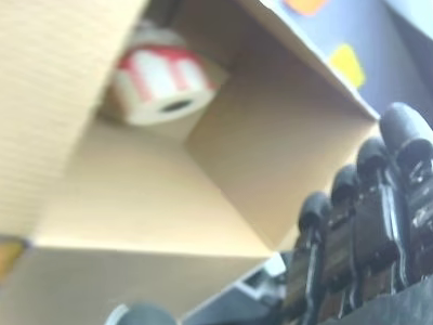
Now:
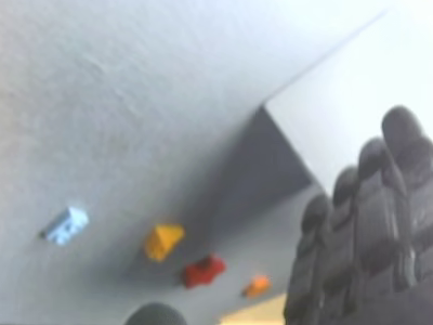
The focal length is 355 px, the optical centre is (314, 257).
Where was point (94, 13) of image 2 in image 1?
out of view
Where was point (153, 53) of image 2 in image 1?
out of view
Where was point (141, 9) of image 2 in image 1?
out of view
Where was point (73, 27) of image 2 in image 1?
out of view
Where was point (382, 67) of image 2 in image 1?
out of view
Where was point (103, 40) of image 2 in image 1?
out of view
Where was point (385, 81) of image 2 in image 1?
out of view
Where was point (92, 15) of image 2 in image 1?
out of view
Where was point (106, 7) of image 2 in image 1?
out of view
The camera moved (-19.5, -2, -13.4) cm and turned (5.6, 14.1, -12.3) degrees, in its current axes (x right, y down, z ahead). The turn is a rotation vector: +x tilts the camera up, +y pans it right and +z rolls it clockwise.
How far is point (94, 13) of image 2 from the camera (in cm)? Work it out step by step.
Same point in image 1: out of view, so can't triangulate
Estimated depth: about 18.6 cm
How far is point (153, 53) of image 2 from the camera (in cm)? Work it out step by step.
Same point in image 1: out of view, so can't triangulate
Estimated depth: about 22.0 cm
